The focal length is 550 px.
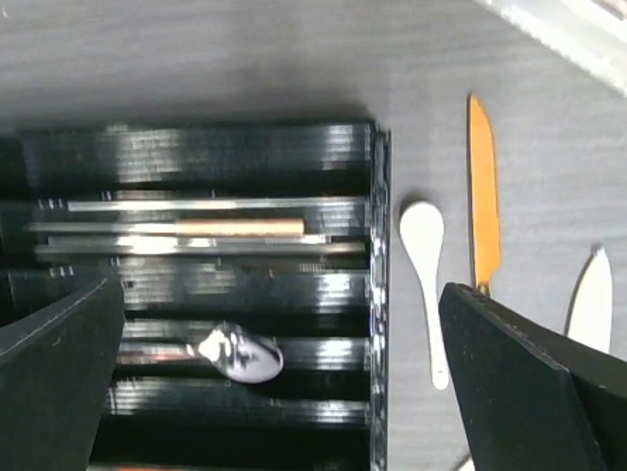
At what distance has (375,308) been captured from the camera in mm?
300

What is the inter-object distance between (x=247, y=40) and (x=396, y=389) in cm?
24.0

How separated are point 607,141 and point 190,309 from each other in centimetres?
26.7

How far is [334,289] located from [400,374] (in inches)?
3.05

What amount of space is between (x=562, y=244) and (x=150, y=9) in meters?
0.278

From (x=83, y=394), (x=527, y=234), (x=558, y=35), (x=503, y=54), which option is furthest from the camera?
(x=527, y=234)

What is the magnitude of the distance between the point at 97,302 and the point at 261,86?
21.5 centimetres

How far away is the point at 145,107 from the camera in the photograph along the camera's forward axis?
325 millimetres

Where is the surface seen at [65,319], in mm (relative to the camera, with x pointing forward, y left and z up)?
(111, 51, -17)

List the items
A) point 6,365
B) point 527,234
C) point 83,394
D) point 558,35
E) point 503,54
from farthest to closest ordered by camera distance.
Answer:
point 527,234, point 503,54, point 558,35, point 83,394, point 6,365

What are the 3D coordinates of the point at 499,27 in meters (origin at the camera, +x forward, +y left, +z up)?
(0.301, -0.101, 0.113)

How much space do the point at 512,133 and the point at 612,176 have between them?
6.3cm

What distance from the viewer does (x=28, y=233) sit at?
1.134 feet

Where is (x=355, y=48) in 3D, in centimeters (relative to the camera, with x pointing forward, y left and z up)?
(30.9, -2.4, 10.5)

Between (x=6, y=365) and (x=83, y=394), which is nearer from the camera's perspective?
(x=6, y=365)

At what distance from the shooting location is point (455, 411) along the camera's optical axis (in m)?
0.373

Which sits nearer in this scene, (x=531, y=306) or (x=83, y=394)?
(x=83, y=394)

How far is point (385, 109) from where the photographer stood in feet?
1.041

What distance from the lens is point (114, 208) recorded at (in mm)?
336

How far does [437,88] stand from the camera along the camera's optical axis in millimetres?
312

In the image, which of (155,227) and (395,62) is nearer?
(395,62)

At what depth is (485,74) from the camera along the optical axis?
0.309 meters

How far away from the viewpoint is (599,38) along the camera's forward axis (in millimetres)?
240
